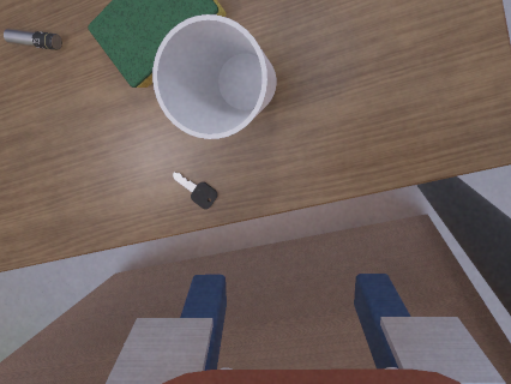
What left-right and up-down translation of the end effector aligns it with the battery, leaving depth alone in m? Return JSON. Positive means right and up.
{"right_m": -0.216, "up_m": 0.093}
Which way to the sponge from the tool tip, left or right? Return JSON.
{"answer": "left"}
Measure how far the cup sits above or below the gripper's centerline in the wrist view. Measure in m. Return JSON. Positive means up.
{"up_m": 0.063}
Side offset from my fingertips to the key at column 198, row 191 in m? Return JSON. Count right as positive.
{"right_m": -0.069}
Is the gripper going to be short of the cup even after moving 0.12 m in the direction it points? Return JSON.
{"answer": true}
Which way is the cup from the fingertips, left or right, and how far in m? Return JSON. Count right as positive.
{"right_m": -0.052}
